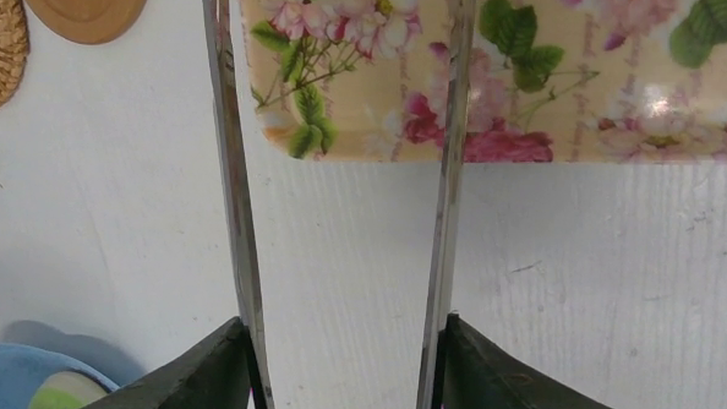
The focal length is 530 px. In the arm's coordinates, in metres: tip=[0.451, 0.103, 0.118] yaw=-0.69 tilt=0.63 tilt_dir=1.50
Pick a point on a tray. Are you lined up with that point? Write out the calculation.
Tray: at (649, 63)
Spot straight below the gripper: (435, 227)
Offset right in the image ≈ 0.073 m
Offset up in the image ≈ 0.069 m
Image right, in the arm's axes = (cos(yaw), sin(yaw)) = (cos(-0.69), sin(-0.69)) = (0.771, -0.637)
Image up, in the arm's axes = (-sin(yaw), cos(yaw)) = (0.637, 0.771)
Move = offset right × image right + offset up × image up = 0.073 × (0.771, -0.637) + 0.069 × (0.637, 0.771) = (0.100, 0.007) m
Goal = tip + move = (0.451, 0.103) + (0.100, 0.007) = (0.551, 0.110) m
Length of the move = √(0.100² + 0.007²) = 0.100 m
Lined up (within 0.02 m)? 0.100 ≥ 0.02, so no
